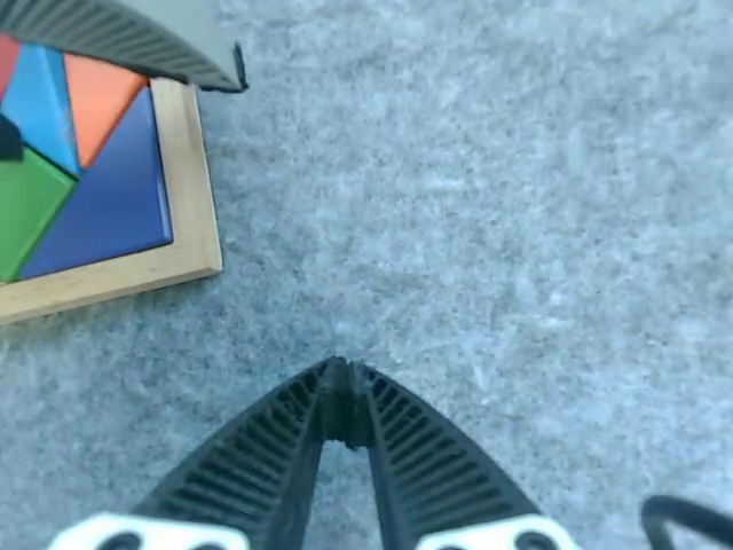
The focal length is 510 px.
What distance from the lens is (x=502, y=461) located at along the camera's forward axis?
0.425ft

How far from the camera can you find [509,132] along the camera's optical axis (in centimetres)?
14.1

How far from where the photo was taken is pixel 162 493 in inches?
3.26

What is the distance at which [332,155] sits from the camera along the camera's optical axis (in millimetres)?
147

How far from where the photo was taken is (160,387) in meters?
0.144

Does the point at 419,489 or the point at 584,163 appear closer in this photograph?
the point at 419,489

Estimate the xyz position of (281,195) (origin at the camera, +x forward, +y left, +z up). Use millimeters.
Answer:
(148, 28, 23)

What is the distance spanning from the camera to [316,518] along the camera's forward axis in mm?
132

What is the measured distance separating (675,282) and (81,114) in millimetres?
169

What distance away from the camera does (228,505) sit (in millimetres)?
82

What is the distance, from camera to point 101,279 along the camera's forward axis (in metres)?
0.143

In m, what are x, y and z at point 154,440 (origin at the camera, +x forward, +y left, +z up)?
(0.142, 0.062, -0.045)

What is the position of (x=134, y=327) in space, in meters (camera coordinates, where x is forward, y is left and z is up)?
(0.148, 0.070, -0.015)

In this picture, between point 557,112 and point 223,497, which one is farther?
point 557,112

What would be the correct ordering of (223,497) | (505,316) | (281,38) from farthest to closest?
(281,38)
(505,316)
(223,497)

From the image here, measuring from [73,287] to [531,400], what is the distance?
127 mm

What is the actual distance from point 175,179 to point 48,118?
0.045 metres

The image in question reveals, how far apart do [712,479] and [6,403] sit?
19.0 centimetres

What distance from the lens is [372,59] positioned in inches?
5.90

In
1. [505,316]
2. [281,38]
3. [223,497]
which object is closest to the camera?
[223,497]

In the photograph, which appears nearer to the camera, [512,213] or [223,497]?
[223,497]

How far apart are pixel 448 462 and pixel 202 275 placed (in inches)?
3.48

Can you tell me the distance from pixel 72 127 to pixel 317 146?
0.234ft
